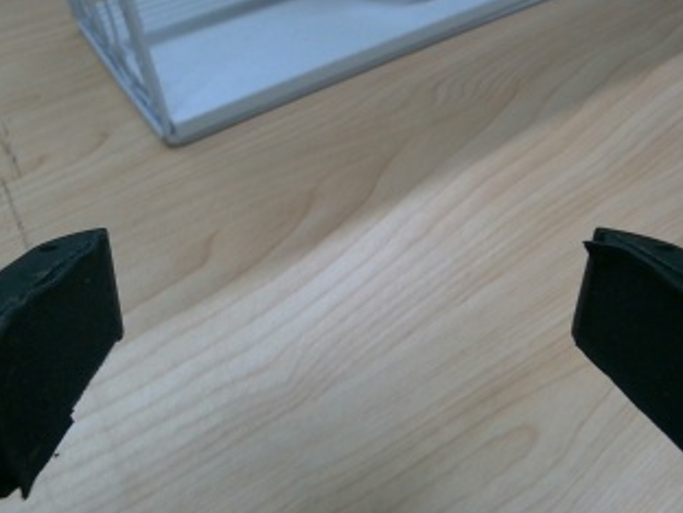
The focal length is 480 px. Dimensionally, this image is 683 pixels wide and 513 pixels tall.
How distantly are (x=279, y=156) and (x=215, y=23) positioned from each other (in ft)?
0.377

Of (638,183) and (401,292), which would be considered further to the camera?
(638,183)

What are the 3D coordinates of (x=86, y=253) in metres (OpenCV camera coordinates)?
(-0.040, -0.001, 0.071)

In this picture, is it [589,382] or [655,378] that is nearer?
[655,378]

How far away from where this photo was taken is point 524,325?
0.182 meters

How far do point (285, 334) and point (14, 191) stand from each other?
0.152m

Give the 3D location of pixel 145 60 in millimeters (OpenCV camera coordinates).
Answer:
(-89, -89, 211)

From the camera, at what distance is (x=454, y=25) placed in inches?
11.82

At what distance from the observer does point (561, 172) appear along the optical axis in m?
0.236

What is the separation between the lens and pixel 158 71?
0.253 meters

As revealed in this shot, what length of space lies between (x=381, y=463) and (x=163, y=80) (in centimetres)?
21.7

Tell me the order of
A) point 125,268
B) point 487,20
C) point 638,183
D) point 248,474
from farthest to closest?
1. point 487,20
2. point 638,183
3. point 125,268
4. point 248,474

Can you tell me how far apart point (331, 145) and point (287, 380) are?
126mm

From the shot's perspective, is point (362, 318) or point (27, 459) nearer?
point (27, 459)

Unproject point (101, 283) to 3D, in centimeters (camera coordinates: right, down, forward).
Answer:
(-4.0, 0.5, 7.6)

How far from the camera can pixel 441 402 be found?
16.3cm

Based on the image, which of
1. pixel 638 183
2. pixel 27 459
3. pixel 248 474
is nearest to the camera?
pixel 27 459

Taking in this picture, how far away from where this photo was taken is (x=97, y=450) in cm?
14.7

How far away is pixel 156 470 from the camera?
14.5 cm

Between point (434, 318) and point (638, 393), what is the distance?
106 millimetres

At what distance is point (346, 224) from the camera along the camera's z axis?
8.26 inches

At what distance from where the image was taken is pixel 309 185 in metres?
0.224

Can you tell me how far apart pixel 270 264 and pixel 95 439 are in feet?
0.290
